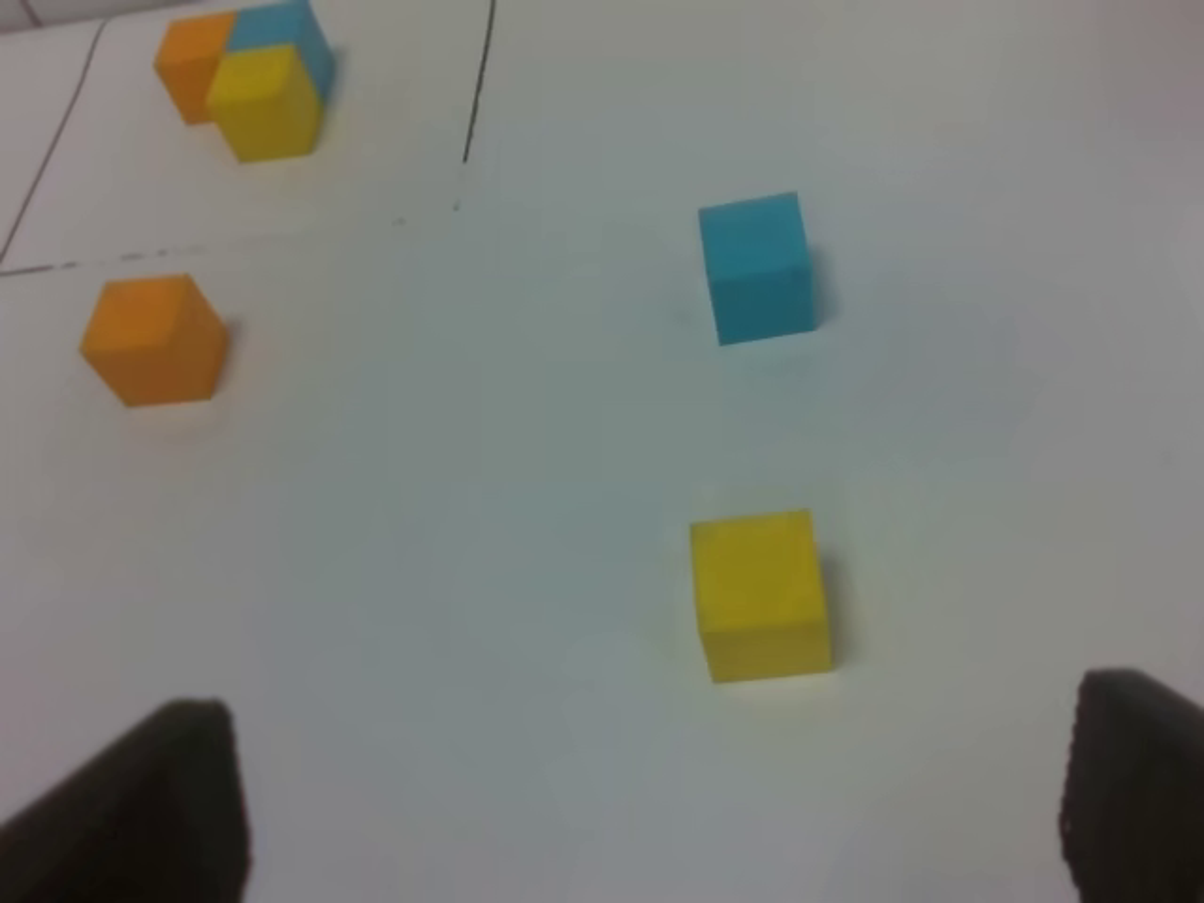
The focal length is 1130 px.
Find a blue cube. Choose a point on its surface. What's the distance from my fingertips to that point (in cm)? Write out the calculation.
Where the fingertips would meet: pixel (642, 749), depth: about 12.0 cm
Blue cube: pixel (755, 239), depth: about 42.9 cm
Forward = object depth - fingertip depth = 42.9 - 12.0 = 30.9 cm
Right of the fingertips: about 5.5 cm
Down from the fingertips: about -11.3 cm
Straight-line distance = sqrt(forward^2 + right^2 + down^2) = sqrt(30.9^2 + 5.5^2 + (-11.3)^2) = 33.4 cm
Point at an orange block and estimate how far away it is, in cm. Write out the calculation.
Position in the image: (157, 337)
Opposite edges: (81, 348), (227, 333)
Size in pixels = sqrt((227 - 81)^2 + (348 - 333)^2) = 147 px
True size: about 6.0 cm
Depth = focal length * true size / size in pixels = 1130 * 6.0 / 147 = 46.1 cm
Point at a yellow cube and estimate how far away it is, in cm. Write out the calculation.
Position in the image: (759, 584)
Opposite edges: (750, 518), (769, 675)
Size in pixels = sqrt((769 - 750)^2 + (675 - 518)^2) = 158 px
True size: about 4.9 cm
Depth = focal length * true size / size in pixels = 1130 * 4.9 / 158 = 35.0 cm
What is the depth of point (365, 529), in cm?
42.7
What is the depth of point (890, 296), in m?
0.451
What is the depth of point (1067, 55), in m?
0.519
